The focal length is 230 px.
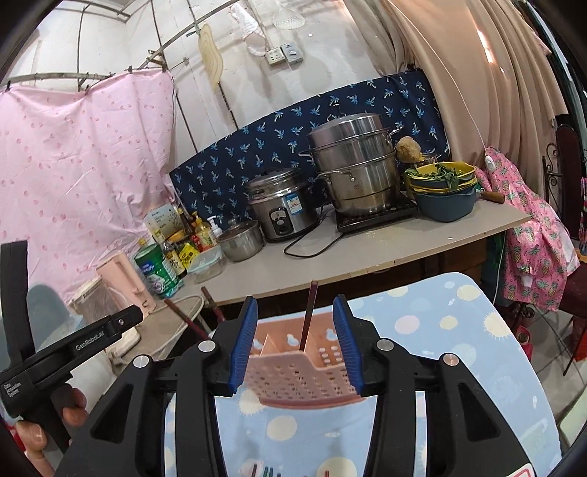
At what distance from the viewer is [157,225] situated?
3.276ft

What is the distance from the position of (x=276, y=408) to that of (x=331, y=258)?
0.44 meters

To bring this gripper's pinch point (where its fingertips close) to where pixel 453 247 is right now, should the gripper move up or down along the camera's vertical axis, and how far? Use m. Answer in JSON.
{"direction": "up", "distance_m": 0.035}

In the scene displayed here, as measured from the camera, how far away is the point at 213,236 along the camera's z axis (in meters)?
1.06

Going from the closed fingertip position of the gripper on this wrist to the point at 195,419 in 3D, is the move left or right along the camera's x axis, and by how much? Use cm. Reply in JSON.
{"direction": "left", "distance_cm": 2.8}

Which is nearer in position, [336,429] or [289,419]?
[336,429]

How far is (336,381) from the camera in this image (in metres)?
0.26

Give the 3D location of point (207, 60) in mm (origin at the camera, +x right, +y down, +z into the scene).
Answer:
(-419, -885, 746)

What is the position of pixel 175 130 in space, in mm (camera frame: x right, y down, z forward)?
(-721, -698, 1104)

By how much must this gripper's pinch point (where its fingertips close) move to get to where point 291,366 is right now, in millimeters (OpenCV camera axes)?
(-6, 109, 121)

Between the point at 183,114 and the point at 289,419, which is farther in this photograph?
the point at 183,114

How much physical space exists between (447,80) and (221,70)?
3.189 ft

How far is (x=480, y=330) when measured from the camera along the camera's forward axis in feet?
0.88

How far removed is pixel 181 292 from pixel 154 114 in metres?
0.96

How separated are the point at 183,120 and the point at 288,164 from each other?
2.386 ft

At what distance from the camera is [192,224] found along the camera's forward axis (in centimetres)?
107.1

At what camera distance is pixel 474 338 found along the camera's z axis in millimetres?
263

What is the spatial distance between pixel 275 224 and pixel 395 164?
48.5cm

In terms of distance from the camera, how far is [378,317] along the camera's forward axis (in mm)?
417

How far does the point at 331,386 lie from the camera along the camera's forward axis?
261 mm

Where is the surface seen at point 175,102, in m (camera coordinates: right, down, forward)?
(-0.719, -0.863, 1.024)

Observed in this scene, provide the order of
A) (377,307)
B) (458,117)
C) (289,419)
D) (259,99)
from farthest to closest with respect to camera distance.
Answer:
(259,99)
(458,117)
(377,307)
(289,419)

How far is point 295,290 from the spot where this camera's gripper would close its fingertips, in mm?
484

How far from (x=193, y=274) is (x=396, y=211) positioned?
765mm

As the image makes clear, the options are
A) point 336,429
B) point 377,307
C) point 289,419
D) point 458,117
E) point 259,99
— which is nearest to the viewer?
point 336,429

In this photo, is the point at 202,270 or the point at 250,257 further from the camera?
the point at 250,257

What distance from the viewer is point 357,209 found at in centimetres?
72.3
